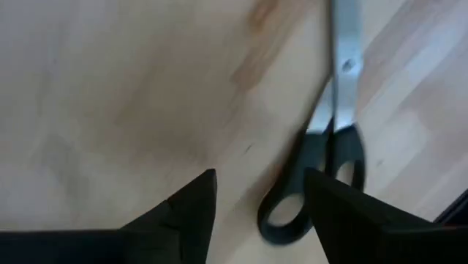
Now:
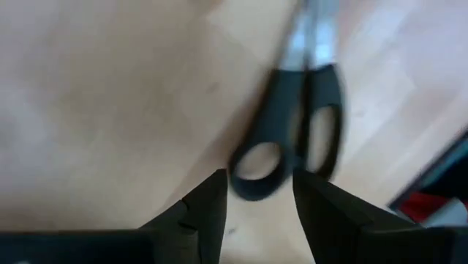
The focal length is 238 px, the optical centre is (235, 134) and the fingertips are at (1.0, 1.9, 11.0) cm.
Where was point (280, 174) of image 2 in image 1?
[305, 220]
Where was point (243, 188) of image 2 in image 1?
[272, 234]
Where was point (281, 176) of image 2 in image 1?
[306, 222]
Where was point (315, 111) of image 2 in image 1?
[338, 166]
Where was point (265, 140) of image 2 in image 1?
[292, 194]
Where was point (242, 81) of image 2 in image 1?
[271, 142]
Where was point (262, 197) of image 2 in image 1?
[289, 241]
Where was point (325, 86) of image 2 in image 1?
[347, 144]
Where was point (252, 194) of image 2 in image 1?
[280, 239]
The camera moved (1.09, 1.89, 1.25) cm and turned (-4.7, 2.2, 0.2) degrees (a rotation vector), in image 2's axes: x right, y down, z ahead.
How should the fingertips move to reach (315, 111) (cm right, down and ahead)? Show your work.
Match in image 1: (338, 166)
Lens distortion: small
Without the rotation = (338, 166) rotated by (4.7, -2.2, -0.2) degrees = (327, 146)
Parallax in y = 146 - 111 = 35 px
Pixels from centre = 146 - 134 = 12 px
Depth = (focal length * move down - pixels from centre * move ahead) / parallax = (238 * 1.89 - 12 * 1.25) / 35 = (449.82 - 15) / 35 = 434.82 / 35 = 12.4 cm
Right of the camera = (x - centre x) * depth / focal length = (315 - 235) * 12.4 / 238 = 4.2 cm
Down from the camera = (y - centre y) * depth / focal length = (111 - 134) * 12.4 / 238 = -1.2 cm
Offset = (right, down, depth) - fingertips = (4.2, -1.2, 12.4) - (1.0, 1.9, 11.0) = (3.2, -3.1, 1.4) cm
Between the fingers? no
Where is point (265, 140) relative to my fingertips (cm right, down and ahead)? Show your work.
Match in image 1: (292, 194)
Lens distortion: small
Without the rotation = (292, 194) rotated by (4.7, -2.2, -0.2) degrees = (282, 173)
Parallax in y = 173 - 140 = 33 px
Pixels from centre = 173 - 134 = 39 px
Depth = (focal length * move down - pixels from centre * move ahead) / parallax = (238 * 1.89 - 39 * 1.25) / 33 = (449.82 - 48.75) / 33 = 401.07 / 33 = 12.2 cm
Right of the camera = (x - centre x) * depth / focal length = (265 - 235) * 12.2 / 238 = 1.5 cm
Down from the camera = (y - centre y) * depth / focal length = (140 - 134) * 12.2 / 238 = 0.3 cm
Offset = (right, down, depth) - fingertips = (1.5, 0.3, 12.2) - (1.0, 1.9, 11.0) = (0.5, -1.6, 1.2) cm
Between the fingers? no
